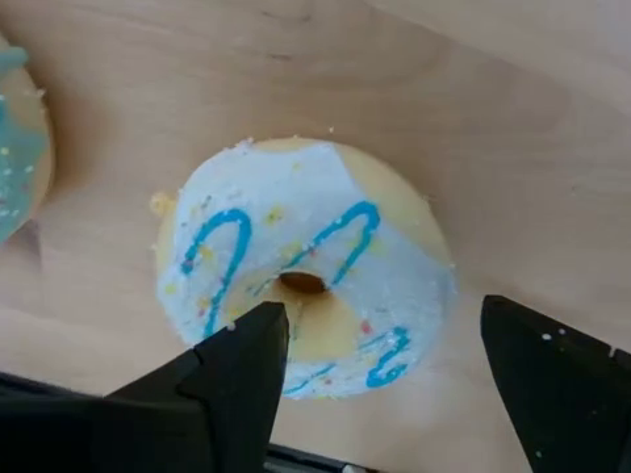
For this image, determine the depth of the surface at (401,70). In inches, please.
4.1 in.
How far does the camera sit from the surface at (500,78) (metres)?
0.100 m.
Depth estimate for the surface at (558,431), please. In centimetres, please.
7.2 cm.
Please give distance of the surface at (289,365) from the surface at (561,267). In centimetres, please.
8.9 cm.
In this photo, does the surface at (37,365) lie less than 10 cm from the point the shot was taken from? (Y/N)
N.
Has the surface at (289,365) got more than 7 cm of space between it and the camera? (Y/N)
Y.
